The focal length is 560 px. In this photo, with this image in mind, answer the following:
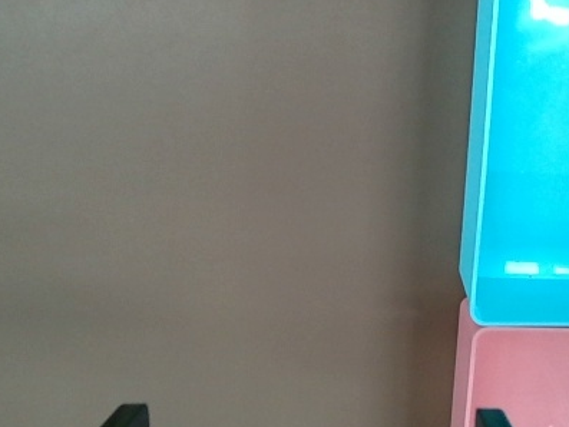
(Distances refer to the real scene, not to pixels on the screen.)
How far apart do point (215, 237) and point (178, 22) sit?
21.1cm

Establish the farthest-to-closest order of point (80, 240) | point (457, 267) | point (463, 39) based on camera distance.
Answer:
point (80, 240), point (457, 267), point (463, 39)

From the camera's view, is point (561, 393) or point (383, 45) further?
point (561, 393)

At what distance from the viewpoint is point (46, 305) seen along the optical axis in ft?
2.034

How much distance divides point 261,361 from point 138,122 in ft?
0.918

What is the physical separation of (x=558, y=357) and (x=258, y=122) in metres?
0.402

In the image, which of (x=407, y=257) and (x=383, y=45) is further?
(x=407, y=257)

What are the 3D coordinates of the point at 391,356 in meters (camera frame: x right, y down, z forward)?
(0.117, 0.154, 0.590)

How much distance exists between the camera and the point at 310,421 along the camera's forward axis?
2.031ft

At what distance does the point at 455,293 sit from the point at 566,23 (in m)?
0.286

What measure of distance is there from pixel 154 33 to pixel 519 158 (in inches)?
14.69

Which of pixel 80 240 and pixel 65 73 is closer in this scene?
pixel 65 73

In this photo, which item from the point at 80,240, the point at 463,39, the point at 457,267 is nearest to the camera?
the point at 463,39

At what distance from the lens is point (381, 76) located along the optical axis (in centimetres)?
52.5

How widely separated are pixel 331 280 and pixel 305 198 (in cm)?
9.1

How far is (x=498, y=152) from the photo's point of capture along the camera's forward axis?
20.86 inches

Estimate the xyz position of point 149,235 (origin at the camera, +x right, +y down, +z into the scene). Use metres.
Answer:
(-0.136, 0.023, 0.589)

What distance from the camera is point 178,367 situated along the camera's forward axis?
62.1cm

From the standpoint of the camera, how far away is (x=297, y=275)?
0.581 metres

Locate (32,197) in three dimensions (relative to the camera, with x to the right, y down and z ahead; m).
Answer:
(-0.252, -0.017, 0.593)

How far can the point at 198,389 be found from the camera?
624mm

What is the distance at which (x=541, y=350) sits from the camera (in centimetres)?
56.5

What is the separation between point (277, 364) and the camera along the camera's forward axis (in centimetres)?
60.7
